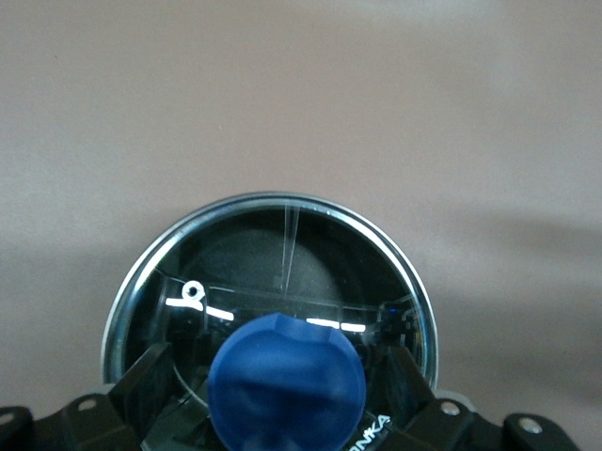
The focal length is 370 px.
gap between jaw tips and the blue knob near x=285, y=385? Round it. Use a full sentence.
Answer:
The blue knob near x=285, y=385 is located 1 inch from the end effector's fingertips.
